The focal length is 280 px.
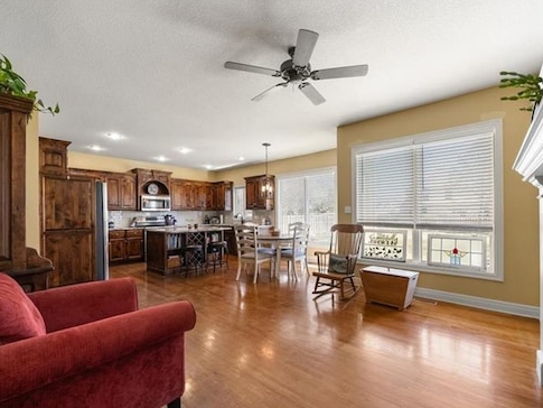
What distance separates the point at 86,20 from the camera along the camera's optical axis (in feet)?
7.20

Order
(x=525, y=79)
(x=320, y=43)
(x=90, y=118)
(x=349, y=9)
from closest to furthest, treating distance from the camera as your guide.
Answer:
1. (x=525, y=79)
2. (x=349, y=9)
3. (x=320, y=43)
4. (x=90, y=118)

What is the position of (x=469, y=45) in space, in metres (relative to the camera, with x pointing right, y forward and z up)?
(1.73, 2.31, 1.38)

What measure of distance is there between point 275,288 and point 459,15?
3.84 meters

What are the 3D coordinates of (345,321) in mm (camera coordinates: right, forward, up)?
(819, 2926, -1281)

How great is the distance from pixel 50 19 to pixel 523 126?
4.53m

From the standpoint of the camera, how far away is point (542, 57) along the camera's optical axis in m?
2.40

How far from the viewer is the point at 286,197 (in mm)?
7361

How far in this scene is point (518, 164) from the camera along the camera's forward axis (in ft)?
5.90

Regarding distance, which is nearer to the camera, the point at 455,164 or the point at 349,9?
the point at 349,9

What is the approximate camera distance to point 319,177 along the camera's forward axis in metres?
6.54

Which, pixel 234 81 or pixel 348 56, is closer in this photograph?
pixel 348 56

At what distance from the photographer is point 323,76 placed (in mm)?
2387

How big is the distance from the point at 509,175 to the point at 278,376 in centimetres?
329

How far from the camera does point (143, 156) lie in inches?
281

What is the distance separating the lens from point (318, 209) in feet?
21.5

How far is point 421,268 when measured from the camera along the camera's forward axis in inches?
145

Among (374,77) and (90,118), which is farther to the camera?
(90,118)

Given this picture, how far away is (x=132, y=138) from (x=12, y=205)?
4.02m

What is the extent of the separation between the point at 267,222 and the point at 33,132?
536 cm

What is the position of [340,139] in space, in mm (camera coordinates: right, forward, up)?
(1190, 4584, 1074)

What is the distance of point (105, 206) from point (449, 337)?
4.66 m

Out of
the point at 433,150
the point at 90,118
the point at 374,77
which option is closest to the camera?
the point at 374,77
